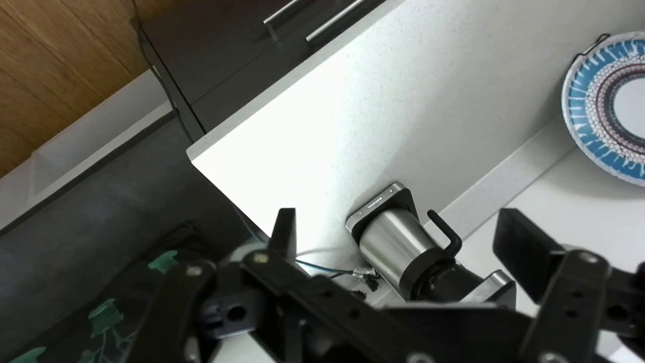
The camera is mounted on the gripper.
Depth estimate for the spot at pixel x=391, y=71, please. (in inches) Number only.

26.7

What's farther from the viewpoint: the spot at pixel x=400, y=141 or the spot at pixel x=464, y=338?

spot at pixel x=400, y=141

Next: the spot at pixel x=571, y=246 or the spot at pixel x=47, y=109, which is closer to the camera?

spot at pixel x=571, y=246

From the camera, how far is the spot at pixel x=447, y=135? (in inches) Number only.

35.2

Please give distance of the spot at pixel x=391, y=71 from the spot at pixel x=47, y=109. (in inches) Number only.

44.8

